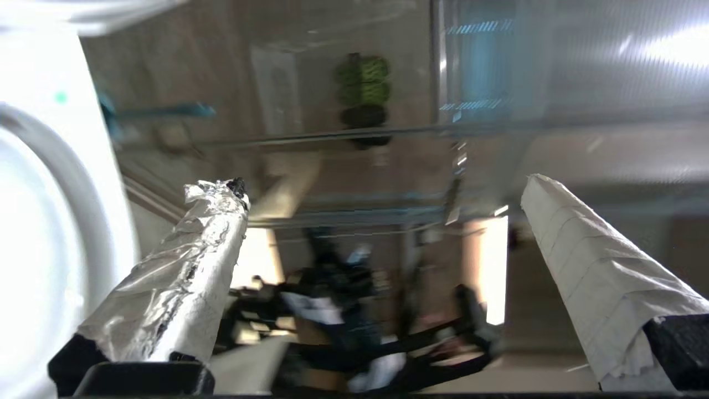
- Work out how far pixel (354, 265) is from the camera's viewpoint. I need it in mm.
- 809 mm.
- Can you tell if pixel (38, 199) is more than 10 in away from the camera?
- Yes.
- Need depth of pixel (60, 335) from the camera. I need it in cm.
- 53.0 cm.
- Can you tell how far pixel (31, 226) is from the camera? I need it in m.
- 0.530 m.
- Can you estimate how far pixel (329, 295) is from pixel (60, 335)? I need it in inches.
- 18.7 in.
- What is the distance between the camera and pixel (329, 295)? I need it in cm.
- 81.3 cm.
